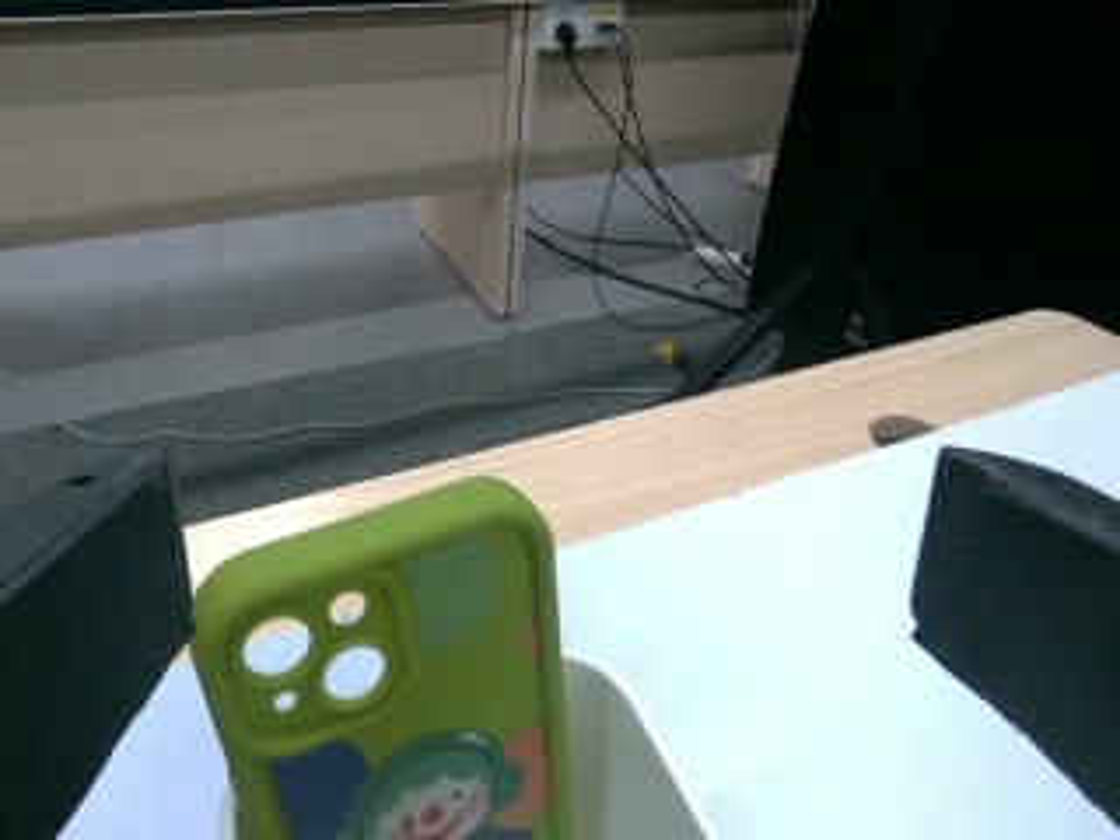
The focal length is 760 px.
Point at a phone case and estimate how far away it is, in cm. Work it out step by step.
Pixel: (397, 673)
Edges: (200, 681), (559, 655)
Span in the image = √((559 − 200)² + (681 − 655)²) = 360 px
Physical span ≈ 7.7 cm
Depth = focal length × physical span / span in the image = 760 × 7.7 / 360 = 16.3 cm
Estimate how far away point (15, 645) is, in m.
0.060
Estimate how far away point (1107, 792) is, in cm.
7.0
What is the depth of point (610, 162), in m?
1.662
